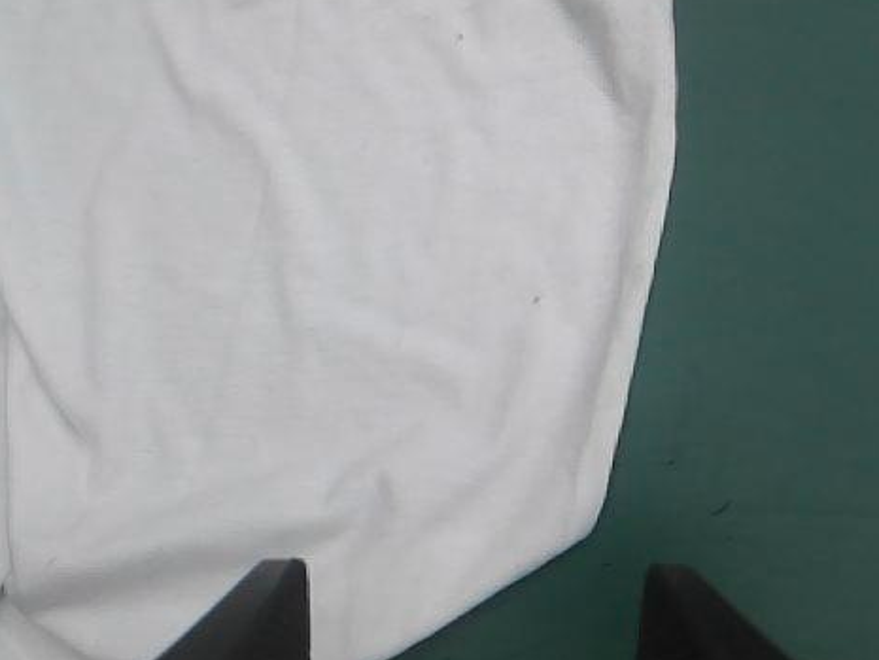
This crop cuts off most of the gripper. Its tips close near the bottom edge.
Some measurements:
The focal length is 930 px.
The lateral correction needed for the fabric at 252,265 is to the left.
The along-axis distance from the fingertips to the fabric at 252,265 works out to 25 cm.
